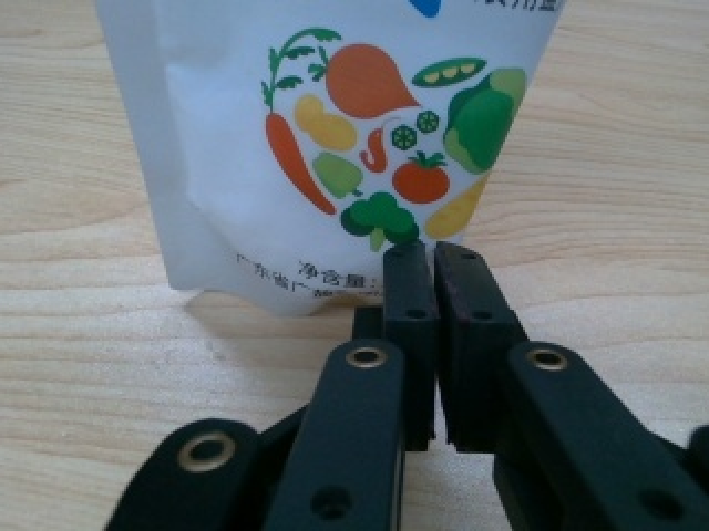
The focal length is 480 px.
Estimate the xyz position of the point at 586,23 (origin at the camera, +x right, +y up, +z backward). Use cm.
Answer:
(12.3, 12.9, -24.6)

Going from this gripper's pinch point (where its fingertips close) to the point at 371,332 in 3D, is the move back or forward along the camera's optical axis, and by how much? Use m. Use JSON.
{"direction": "back", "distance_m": 0.022}

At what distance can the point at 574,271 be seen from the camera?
0.493 ft

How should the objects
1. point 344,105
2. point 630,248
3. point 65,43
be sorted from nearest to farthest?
point 344,105 → point 630,248 → point 65,43

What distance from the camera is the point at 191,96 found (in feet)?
0.264

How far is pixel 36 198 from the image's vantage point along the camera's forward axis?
174mm

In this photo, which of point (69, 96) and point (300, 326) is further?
point (69, 96)

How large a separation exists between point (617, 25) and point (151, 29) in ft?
0.839

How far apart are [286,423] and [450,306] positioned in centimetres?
3.2

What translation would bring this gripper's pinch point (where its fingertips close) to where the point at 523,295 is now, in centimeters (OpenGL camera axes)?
(3.5, -0.3, -3.4)

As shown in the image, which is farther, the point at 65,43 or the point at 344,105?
the point at 65,43

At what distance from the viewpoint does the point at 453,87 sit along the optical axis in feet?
0.256

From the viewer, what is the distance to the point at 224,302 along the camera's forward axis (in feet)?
0.478

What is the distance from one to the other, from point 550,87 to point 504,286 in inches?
4.60

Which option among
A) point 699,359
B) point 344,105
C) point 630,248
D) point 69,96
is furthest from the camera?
point 69,96

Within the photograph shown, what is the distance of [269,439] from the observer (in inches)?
2.57

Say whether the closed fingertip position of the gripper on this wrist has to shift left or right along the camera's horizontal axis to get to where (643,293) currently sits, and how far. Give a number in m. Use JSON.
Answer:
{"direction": "right", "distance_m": 0.074}

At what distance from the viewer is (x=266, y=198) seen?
93 mm

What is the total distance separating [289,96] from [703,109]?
0.212 m

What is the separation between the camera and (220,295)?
0.147 metres

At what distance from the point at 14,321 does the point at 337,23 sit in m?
0.130

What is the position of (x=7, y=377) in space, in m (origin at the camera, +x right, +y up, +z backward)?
(-0.091, -0.030, -0.133)

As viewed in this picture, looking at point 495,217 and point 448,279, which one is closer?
point 448,279

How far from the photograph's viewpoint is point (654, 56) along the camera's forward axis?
227mm

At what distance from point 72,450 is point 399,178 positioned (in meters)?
0.102

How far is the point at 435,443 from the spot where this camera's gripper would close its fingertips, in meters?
0.039

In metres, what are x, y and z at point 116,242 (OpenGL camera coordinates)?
(-0.076, 0.007, -0.161)
